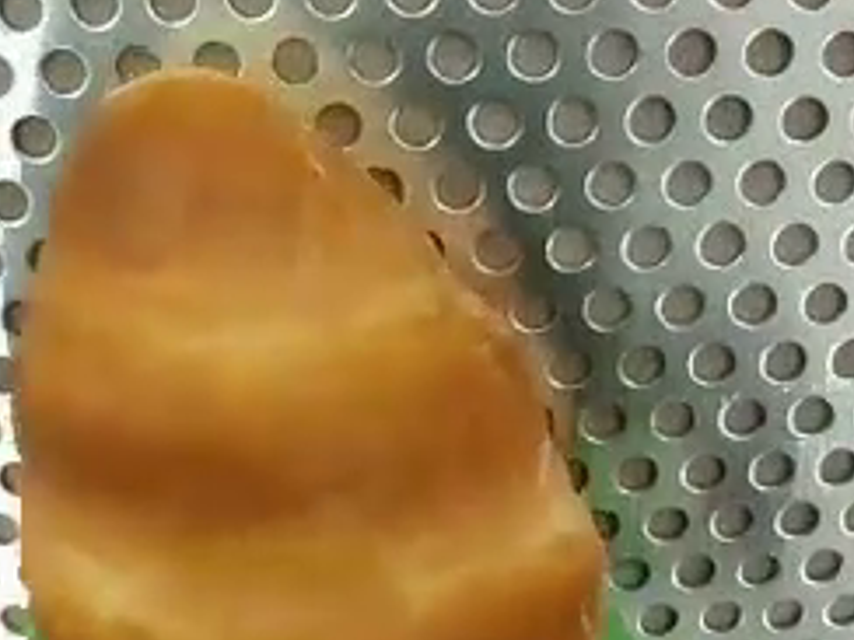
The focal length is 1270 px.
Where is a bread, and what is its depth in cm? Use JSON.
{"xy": [309, 550], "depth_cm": 9.7}
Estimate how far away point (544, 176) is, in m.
0.13
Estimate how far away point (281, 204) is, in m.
0.10
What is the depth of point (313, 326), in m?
0.10
